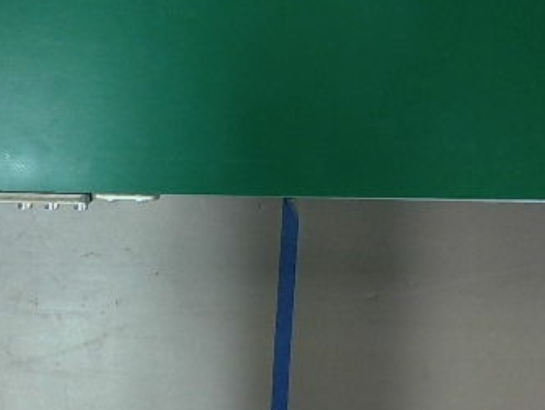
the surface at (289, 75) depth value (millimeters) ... 372
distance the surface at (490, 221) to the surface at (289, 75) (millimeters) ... 166
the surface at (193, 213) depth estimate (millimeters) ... 446
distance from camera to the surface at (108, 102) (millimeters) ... 365
